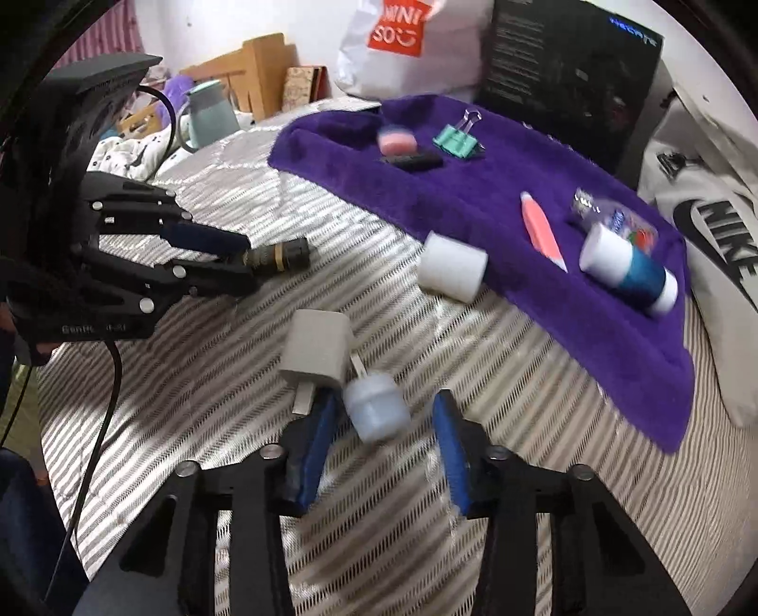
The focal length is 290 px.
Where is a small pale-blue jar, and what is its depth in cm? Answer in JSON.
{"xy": [376, 410], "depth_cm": 10.7}
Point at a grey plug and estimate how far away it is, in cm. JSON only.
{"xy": [314, 350], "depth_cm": 11.2}
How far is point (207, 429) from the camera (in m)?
0.114
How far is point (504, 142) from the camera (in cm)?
25.7
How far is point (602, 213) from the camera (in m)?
0.167
